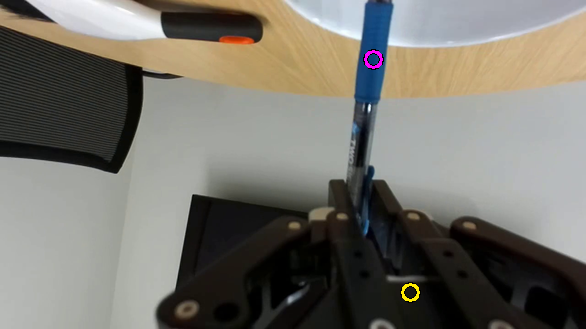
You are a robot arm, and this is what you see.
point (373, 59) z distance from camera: 13.4 cm
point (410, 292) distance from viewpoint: 9.1 cm
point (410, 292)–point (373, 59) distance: 8.9 cm
